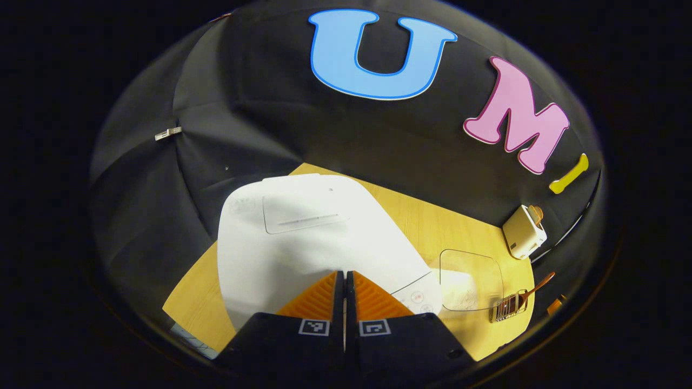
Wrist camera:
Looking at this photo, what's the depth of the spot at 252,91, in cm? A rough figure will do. roughly 37cm
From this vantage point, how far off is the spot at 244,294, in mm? roughly 121mm
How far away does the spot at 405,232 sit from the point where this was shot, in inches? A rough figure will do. roughly 19in
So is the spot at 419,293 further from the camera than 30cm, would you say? no
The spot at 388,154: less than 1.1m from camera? yes
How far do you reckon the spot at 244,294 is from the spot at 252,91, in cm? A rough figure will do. roughly 57cm
